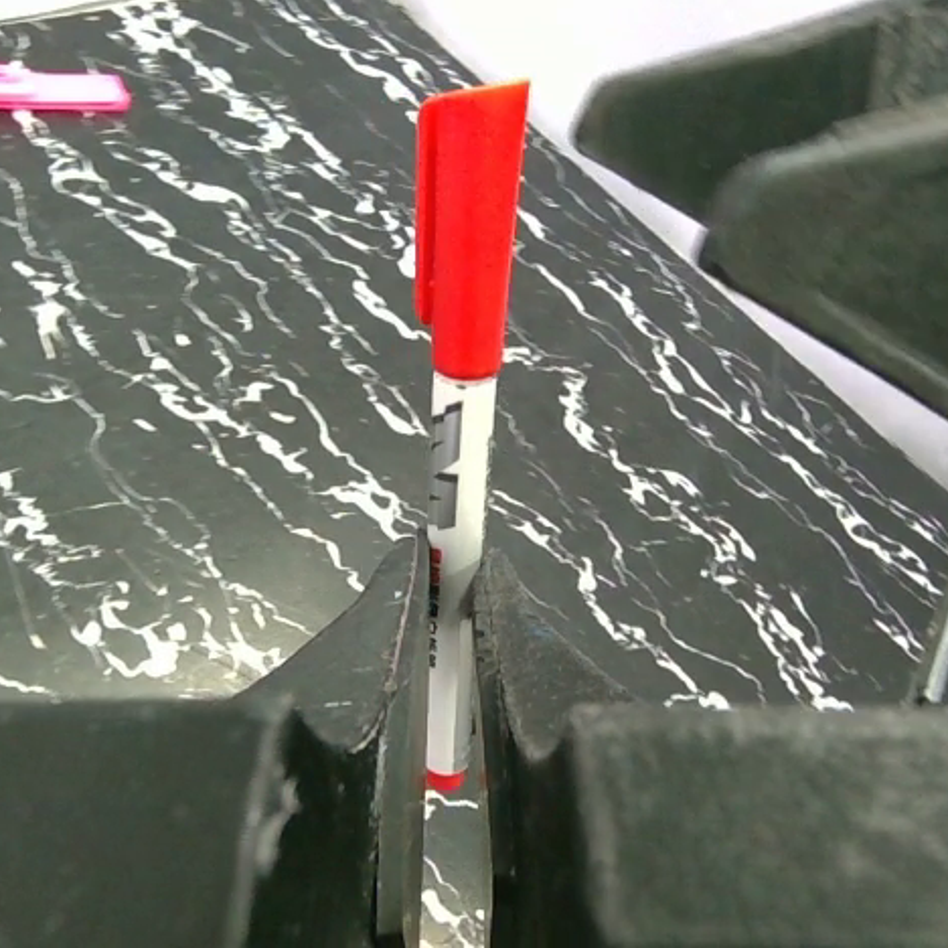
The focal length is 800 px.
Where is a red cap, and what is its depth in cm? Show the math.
Pixel: (468, 128)
Endpoints: (450, 377), (475, 88)
Size in pixels = sqrt((475 - 450)**2 + (377 - 88)**2) = 290 px
Physical size ~ 4.0 cm
Distance from the camera = focal length * physical size / size in pixels = 800 * 4.0 / 290 = 11.0 cm
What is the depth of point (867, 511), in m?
0.581
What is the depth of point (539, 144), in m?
0.675
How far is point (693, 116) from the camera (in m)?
0.143
